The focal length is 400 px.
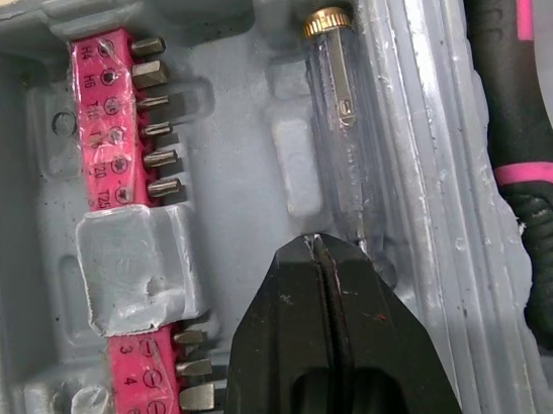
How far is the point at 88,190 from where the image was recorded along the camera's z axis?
103 millimetres

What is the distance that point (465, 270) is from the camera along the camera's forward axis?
0.294 feet

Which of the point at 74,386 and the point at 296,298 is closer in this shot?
the point at 296,298

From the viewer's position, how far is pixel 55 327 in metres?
0.115

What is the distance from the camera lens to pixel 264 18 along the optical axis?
0.335ft

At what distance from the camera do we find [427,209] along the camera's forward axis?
9.0 cm

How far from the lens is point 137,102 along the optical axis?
0.105m

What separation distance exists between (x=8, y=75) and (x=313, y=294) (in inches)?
4.32

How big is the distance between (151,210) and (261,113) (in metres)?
0.039

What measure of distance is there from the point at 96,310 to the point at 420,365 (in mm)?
79

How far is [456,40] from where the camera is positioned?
91 mm

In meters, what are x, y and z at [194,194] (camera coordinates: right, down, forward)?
(-0.023, -0.003, 0.110)

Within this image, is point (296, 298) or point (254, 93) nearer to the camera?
point (296, 298)

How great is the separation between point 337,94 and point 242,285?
5.6 cm

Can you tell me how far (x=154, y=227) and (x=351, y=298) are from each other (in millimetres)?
55

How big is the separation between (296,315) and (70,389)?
0.269 ft

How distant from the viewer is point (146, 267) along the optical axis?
0.334 ft

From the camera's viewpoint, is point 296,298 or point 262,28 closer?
point 296,298

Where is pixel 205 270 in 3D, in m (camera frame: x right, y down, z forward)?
(-0.019, 0.017, 0.107)

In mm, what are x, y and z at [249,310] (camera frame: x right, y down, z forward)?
(-5, 19, 72)

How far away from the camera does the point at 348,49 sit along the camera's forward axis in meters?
0.101
